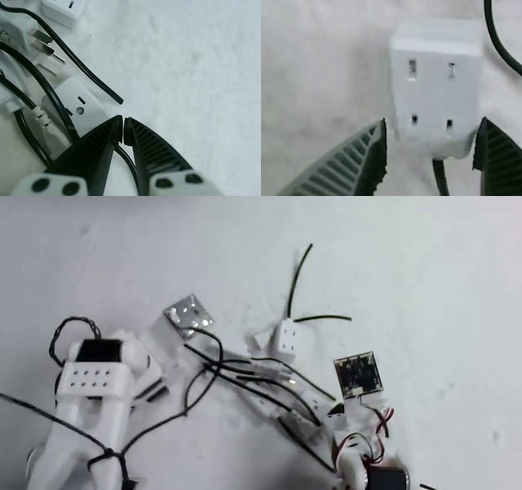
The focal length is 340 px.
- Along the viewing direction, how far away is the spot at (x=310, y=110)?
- 20.2 centimetres
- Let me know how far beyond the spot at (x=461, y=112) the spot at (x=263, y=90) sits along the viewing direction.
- 9.2 centimetres
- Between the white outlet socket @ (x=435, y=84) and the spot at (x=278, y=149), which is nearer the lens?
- the white outlet socket @ (x=435, y=84)
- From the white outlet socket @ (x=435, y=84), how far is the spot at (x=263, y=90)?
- 13.2 centimetres
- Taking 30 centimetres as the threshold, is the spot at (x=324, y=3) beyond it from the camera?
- no
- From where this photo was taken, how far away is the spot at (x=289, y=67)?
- 19.8 centimetres
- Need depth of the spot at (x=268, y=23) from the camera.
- 19.3 centimetres
